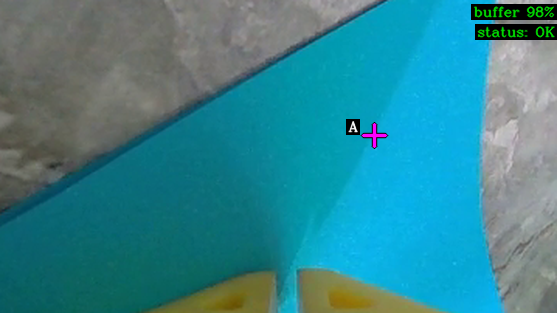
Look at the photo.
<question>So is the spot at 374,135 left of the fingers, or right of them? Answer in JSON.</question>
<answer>{"value": "right"}</answer>
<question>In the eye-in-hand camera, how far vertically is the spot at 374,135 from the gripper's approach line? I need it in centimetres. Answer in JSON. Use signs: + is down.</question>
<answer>{"down_cm": -1.9}</answer>
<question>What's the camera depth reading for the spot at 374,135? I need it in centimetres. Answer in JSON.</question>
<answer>{"value_cm": 10.0}</answer>
